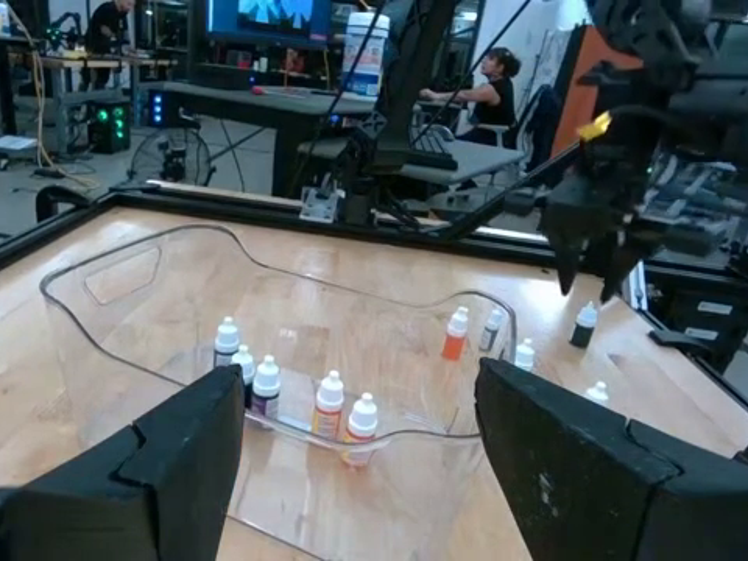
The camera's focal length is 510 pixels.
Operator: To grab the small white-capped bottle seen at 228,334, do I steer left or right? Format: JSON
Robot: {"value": "left"}
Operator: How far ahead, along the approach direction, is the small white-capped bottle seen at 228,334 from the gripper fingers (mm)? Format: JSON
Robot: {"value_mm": 252}
